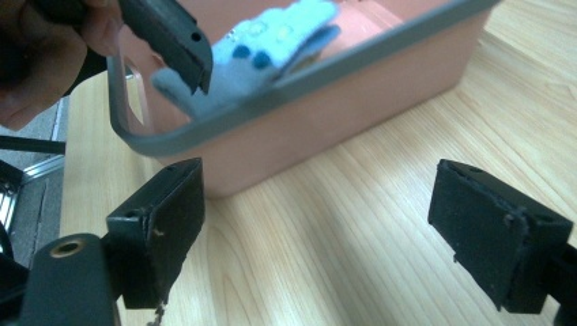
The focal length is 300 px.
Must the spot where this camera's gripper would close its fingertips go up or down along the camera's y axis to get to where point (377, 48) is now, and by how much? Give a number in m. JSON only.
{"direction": "up", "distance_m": 0.071}

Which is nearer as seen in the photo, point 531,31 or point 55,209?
point 531,31

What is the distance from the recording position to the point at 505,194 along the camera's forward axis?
68 millimetres

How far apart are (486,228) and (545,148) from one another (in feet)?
0.600

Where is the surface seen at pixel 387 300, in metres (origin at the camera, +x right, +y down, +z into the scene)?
(0.057, 0.080, 0.170)

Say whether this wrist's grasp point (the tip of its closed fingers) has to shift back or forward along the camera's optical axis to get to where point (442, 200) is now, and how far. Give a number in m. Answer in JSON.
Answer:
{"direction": "back", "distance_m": 0.025}

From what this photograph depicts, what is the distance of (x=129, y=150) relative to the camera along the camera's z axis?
280 mm

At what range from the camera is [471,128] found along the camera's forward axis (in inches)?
8.66

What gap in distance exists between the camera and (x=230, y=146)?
182 millimetres

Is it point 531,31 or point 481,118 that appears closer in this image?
point 481,118

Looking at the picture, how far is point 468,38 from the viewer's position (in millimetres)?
200

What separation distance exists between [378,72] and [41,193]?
144.8 centimetres

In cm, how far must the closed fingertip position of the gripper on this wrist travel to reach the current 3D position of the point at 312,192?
10.8

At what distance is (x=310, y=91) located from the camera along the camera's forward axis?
6.64 inches

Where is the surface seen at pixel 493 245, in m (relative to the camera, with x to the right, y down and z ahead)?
(0.048, 0.019, 0.069)

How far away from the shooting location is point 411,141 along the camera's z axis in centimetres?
22.5

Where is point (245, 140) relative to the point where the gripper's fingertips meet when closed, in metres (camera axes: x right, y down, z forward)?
(-0.035, -0.020, 0.072)

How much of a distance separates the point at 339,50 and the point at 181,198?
0.263m

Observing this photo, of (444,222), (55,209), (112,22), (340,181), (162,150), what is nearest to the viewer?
(444,222)

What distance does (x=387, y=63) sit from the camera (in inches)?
7.22

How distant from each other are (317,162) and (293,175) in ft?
0.072

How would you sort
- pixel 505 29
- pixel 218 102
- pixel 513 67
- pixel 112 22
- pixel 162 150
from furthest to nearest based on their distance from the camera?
pixel 505 29 > pixel 513 67 > pixel 218 102 > pixel 162 150 > pixel 112 22

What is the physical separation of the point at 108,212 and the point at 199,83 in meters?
0.193

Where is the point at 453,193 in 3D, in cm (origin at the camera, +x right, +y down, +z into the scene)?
(4.7, 0.9, 8.3)

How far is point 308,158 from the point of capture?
0.764ft

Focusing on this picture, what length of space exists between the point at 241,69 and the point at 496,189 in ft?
0.556
